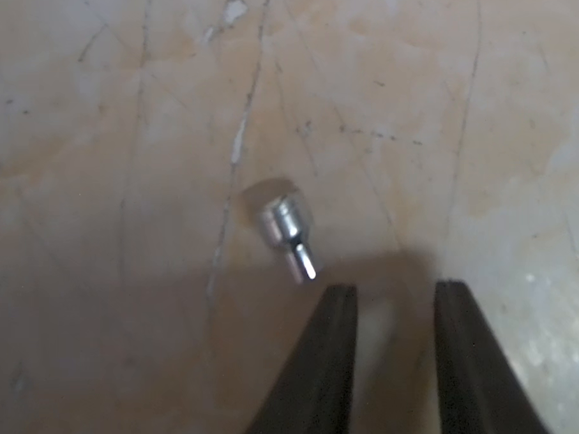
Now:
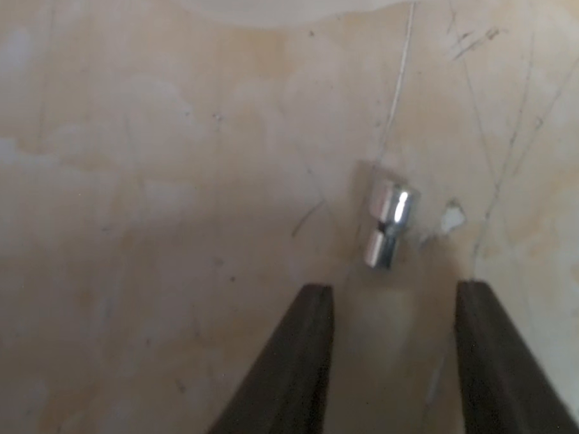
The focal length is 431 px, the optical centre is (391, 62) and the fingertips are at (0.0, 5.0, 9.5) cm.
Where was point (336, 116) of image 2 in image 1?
out of view
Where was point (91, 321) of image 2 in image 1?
out of view
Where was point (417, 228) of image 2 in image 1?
[202, 25]
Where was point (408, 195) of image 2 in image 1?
[188, 1]
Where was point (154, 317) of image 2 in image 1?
out of view
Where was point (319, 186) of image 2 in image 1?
[99, 13]
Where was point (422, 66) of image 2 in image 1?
out of view
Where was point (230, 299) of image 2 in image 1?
[27, 129]
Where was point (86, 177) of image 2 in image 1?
out of view
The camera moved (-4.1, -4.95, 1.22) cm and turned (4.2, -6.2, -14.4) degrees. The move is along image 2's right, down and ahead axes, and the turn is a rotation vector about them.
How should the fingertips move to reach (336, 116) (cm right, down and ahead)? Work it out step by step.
In image 1: out of view, so can't triangulate
Depth ≈ 11.3 cm
Right of the camera = (x - centre x) · depth / focal length = (336 - 391) · 11.3 / 431 = -1.4 cm
Down from the camera = (y - centre y) · depth / focal length = (116 - 62) · 11.3 / 431 = 1.4 cm
From the fingertips = (right, down, depth) - fingertips = (-1.4, 1.4, 11.3) - (0.0, 5.0, 9.5) = (-1.4, -3.6, 1.8) cm
Between the fingers? no
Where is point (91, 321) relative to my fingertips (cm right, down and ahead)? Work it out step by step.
In image 1: out of view, so can't triangulate
Depth ≈ 9.8 cm
Right of the camera ≈ -6.8 cm
Down from the camera ≈ 5.5 cm
From the fingertips = (right, down, depth) - fingertips = (-6.8, 5.5, 9.8) - (0.0, 5.0, 9.5) = (-6.8, 0.5, 0.3) cm
Between the fingers? no
